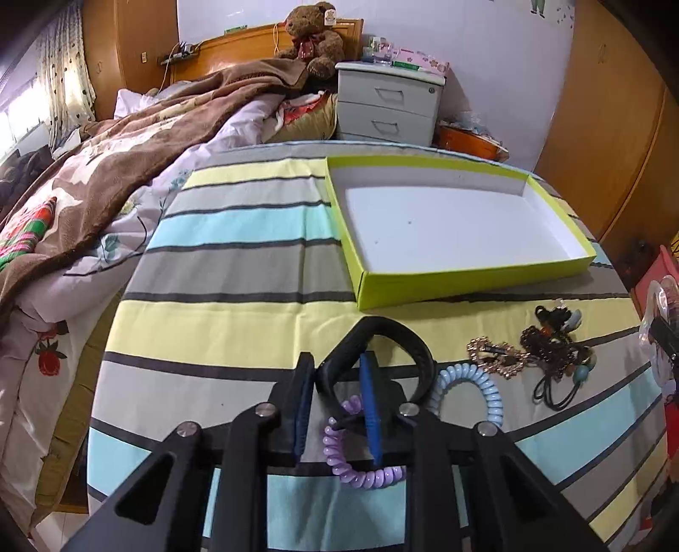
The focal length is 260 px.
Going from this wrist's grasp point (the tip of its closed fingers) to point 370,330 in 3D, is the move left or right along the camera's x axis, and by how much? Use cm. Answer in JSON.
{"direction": "right", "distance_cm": 1.9}

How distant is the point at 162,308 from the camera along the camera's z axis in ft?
0.521

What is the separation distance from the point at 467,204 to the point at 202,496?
302 millimetres

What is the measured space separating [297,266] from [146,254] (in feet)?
0.481

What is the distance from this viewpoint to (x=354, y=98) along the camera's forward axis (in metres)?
0.787

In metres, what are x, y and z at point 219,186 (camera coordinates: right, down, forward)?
(-0.130, -0.117, 0.253)

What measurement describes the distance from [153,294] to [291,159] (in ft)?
0.721

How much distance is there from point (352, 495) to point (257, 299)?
0.130 m

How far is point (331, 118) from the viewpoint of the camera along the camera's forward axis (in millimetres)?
861

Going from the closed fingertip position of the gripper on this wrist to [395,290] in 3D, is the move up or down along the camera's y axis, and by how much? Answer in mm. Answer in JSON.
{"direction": "up", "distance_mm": 36}

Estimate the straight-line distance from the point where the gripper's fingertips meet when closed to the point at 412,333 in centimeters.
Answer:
4.8

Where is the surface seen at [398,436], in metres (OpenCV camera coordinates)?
(0.019, 0.044, 0.070)

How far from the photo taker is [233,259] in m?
0.187

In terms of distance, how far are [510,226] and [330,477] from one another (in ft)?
0.916

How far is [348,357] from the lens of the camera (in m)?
0.125

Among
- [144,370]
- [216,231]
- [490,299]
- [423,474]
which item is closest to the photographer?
[423,474]

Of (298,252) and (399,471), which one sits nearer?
(399,471)

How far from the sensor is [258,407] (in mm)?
77

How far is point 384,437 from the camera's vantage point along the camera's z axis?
2.73 inches

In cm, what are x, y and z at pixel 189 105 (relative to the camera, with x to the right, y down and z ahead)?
(-56.9, -72.9, 69.9)

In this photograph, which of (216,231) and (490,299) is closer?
(490,299)

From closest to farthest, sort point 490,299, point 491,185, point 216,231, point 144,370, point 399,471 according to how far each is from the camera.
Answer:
point 399,471
point 144,370
point 490,299
point 216,231
point 491,185

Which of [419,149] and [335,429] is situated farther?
[419,149]

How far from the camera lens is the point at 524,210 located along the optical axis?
0.254 m

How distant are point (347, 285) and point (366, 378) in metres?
0.084

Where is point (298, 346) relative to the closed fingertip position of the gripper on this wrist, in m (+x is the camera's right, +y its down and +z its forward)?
(-0.021, -0.004, 0.017)

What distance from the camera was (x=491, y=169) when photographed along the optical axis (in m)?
0.251
